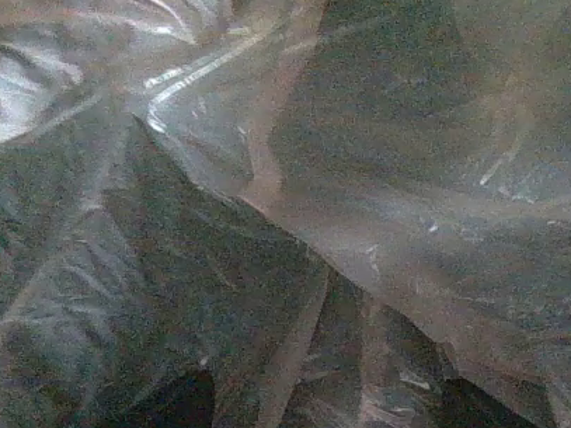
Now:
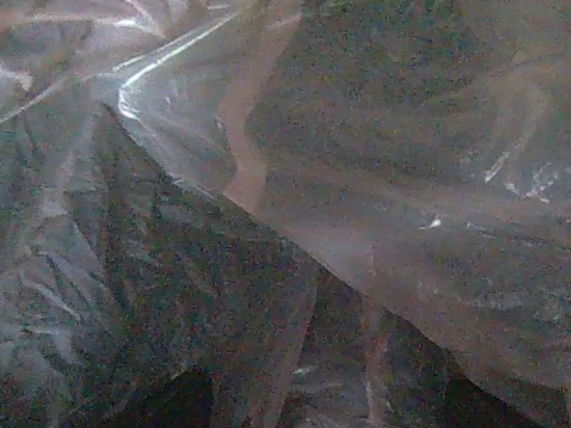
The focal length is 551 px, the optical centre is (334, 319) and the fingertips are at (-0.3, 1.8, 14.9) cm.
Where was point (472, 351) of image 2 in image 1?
[462, 344]
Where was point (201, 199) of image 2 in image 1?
[220, 203]
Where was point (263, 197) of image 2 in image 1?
[278, 201]
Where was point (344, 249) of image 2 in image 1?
[350, 249]
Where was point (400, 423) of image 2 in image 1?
[391, 408]
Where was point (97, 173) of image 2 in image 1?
[130, 175]
